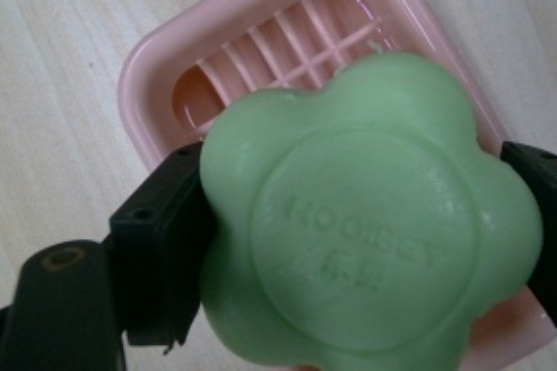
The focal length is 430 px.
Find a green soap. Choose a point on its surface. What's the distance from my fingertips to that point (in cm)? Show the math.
Where the fingertips would meet: pixel (350, 160), depth: about 11.2 cm
Green soap: pixel (379, 238), depth: about 6.7 cm
Ahead = object depth - fingertip depth = 6.7 - 11.2 = -4.5 cm
Right of the fingertips: about 0.1 cm
Down from the fingertips: about 1.0 cm
Distance = sqrt(ahead^2 + right^2 + down^2) = sqrt((-4.5)^2 + 0.1^2 + 1.0^2) = 4.6 cm
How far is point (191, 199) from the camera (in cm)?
7.4
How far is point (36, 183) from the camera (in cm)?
15.0
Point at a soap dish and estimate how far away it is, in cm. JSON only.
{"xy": [324, 8], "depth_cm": 12.8}
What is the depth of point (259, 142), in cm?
7.1
